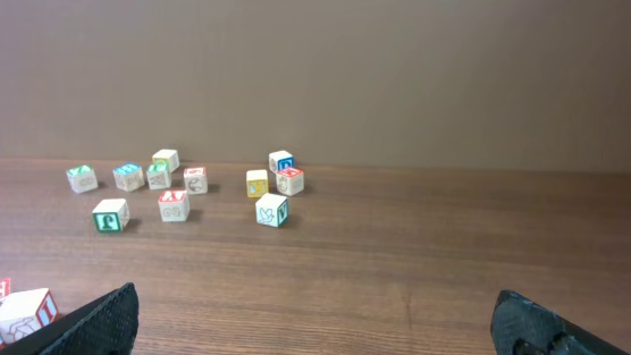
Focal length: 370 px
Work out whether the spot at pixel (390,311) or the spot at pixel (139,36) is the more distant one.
The spot at pixel (139,36) is farther.
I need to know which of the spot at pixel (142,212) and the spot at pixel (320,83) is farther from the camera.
I think the spot at pixel (320,83).
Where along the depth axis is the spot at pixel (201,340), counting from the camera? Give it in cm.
30.9 cm, roughly.
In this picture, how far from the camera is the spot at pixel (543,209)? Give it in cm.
I'd say 49.7 cm.
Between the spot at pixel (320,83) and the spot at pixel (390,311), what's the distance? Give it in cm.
Best guess: 36.6 cm.
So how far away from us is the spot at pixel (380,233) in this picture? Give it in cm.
Depth: 44.9 cm.
